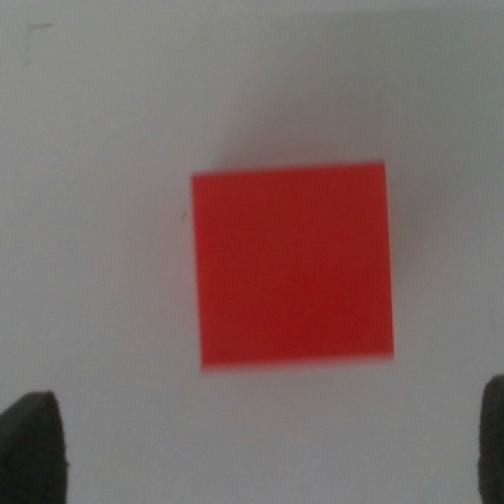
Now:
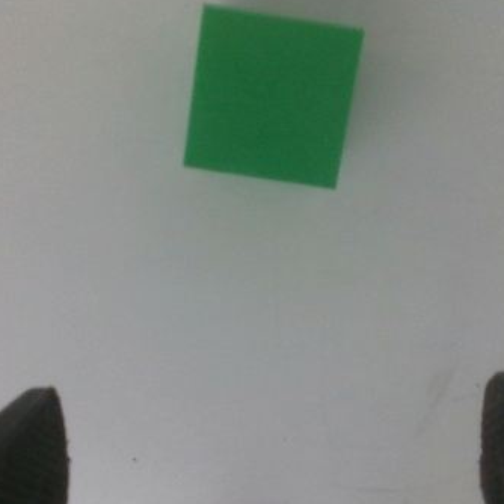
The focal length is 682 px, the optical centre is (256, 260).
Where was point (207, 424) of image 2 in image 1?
out of view
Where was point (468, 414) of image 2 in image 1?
out of view
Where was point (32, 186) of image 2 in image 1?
out of view
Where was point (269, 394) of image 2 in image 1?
out of view
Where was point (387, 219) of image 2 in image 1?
out of view
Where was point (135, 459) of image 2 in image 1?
out of view
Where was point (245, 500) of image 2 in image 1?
out of view
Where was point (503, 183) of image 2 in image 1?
out of view
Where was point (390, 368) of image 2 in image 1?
out of view
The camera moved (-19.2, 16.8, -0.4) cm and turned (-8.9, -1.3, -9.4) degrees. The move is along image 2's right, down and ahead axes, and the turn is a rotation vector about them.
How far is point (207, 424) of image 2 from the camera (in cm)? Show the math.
Same point in image 1: out of view, so can't triangulate
Depth ~ 28.7 cm
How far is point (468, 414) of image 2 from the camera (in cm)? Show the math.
Same point in image 1: out of view, so can't triangulate
Depth ~ 28.3 cm
